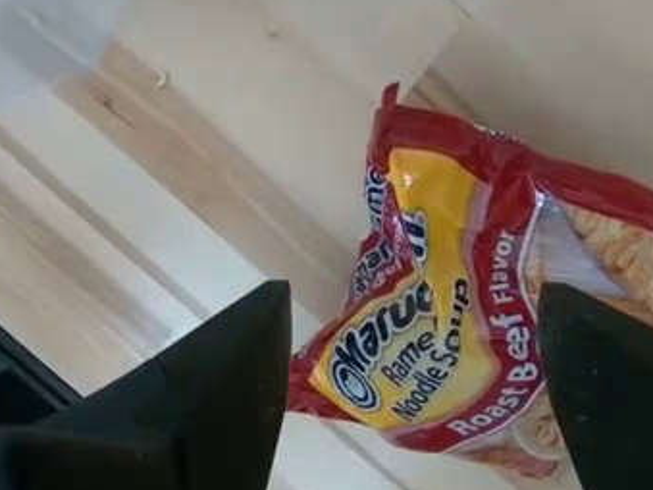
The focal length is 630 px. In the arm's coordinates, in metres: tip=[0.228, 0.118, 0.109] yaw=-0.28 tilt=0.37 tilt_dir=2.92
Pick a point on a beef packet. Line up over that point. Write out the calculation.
Beef packet: at (501, 218)
Going straight down, the gripper lands at: (482, 198)
Offset right in the image: about 0.006 m
Offset up in the image: about -0.005 m
Image right, in the arm's axes = (cos(yaw), sin(yaw)) = (cos(-0.28), sin(-0.28)) = (0.961, -0.276)
Image up, in the arm's axes = (-sin(yaw), cos(yaw)) = (0.276, 0.961)
Move = offset right * image right + offset up * image up = 0.006 * (0.961, -0.276) + (-0.005) * (0.276, 0.961) = (0.004, -0.006) m
New position = tip + move = (0.228, 0.118) + (0.004, -0.006) = (0.232, 0.112) m
Distance to move = sqrt(0.004^2 + (-0.006)^2) = 0.007 m
Already lined up (within 0.02 m)? 0.007 < 0.02, so yes
